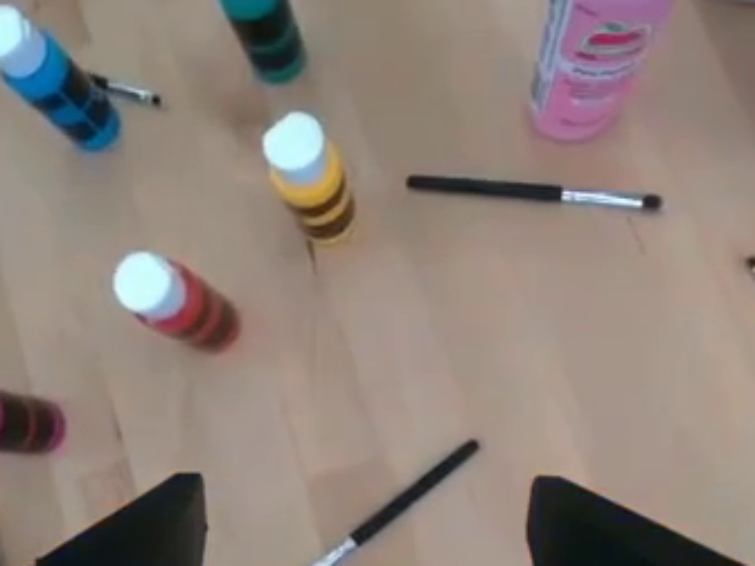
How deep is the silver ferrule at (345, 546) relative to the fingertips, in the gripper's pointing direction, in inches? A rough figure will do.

approximately 9 in

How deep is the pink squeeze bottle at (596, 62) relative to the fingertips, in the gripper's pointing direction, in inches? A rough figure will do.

approximately 10 in

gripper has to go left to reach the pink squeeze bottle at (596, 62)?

no

